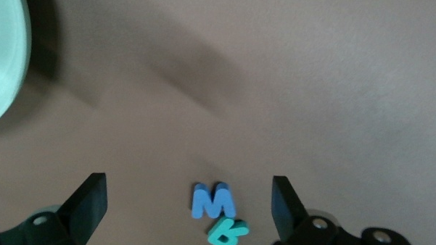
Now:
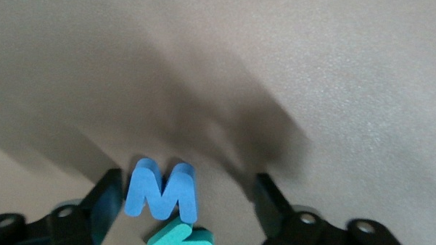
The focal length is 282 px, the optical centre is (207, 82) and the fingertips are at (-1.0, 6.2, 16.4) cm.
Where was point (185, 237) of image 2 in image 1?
[230, 226]
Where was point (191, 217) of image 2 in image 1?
[232, 214]
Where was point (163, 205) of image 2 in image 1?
[214, 209]
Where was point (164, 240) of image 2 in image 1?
[218, 230]
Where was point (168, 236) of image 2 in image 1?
[220, 227]
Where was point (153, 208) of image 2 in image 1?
[209, 212]
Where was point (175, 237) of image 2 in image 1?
[224, 227]
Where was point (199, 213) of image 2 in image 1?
[236, 211]
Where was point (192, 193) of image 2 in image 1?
[229, 200]
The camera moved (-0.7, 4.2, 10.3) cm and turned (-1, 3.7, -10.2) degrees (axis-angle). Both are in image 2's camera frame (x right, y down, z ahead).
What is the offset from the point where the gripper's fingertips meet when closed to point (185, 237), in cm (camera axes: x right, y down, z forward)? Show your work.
Match in image 1: (230, 226)
Lens distortion: small
Without the rotation = (230, 226) rotated by (1, -3.7, 10.2) degrees = (187, 220)
Shift in y = 220 - 237 = -17 px
Pixels from centre = 220 - 82 = 138 px
Depth = (focal length * move down - pixels from centre * move ahead) / shift = (282 * 4.2 - 138 * 10.3) / (-17) = (1184.4 - 1421.4) / (-17) = -237 / (-17) = 13.9 cm
Right of the camera = (x - centre x) * depth / focal length = (185 - 207) * 13.9 / 282 = -1.1 cm
Down from the camera = (y - centre y) * depth / focal length = (237 - 82) * 13.9 / 282 = 7.6 cm
Offset = (right, down, depth) - fingertips = (-1.1, 7.6, 13.9) - (-1.0, 6.2, 16.4) = (-0.1, 1.4, -2.5) cm
Would closing now pinch that exact spot? maybe
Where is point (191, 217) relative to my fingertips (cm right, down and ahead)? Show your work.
Match in image 1: (232, 214)
Lens distortion: small
Without the rotation = (232, 214) rotated by (1, -3.7, 10.2) degrees = (191, 209)
Shift in y = 209 - 217 = -8 px, too small to triangulate
Depth by eye: about 14.6 cm
Right of the camera = (x - centre x) * depth / focal length = (191 - 207) * 14.6 / 282 = -0.8 cm
Down from the camera = (y - centre y) * depth / focal length = (217 - 82) * 14.6 / 282 = 7.0 cm
Offset = (right, down, depth) - fingertips = (-0.8, 7.0, 14.6) - (-1.0, 6.2, 16.4) = (0.2, 0.8, -1.8) cm
Would closing now pinch that exact spot? yes
